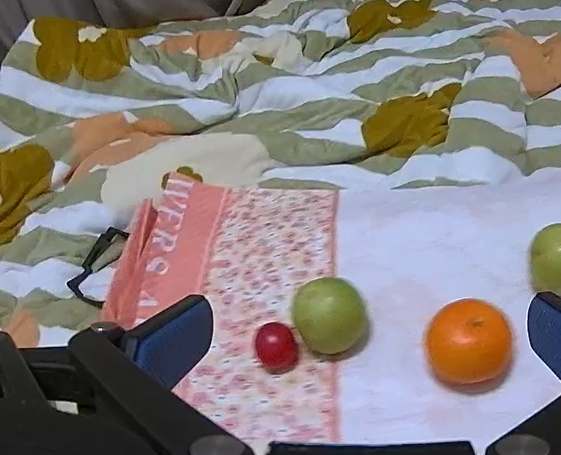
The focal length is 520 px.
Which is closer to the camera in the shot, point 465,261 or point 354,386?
point 354,386

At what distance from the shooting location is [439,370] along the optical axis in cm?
31.2

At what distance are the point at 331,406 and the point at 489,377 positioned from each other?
0.106 m

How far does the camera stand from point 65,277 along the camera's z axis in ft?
2.492

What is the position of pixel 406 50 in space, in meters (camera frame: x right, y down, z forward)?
(0.265, -0.381, 1.047)

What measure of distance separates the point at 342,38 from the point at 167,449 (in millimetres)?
1165

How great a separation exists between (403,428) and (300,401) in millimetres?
72

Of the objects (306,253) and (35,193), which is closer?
(306,253)

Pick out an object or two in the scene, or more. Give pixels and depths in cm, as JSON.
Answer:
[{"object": "small red fruit", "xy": [275, 345], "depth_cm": 35.6}, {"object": "green apple", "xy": [330, 315], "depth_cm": 34.4}]

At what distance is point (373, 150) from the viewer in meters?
0.822

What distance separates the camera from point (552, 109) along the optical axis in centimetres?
82.7

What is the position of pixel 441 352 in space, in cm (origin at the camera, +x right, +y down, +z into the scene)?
(9.8, 8.0, 30.9)

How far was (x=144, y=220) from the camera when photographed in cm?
47.7

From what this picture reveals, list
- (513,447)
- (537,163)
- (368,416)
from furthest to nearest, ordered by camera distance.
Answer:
(537,163), (368,416), (513,447)

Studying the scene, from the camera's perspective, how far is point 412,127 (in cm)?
81.6

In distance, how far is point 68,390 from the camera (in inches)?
3.90

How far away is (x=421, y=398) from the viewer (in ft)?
1.064

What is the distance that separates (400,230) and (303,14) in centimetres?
93.8
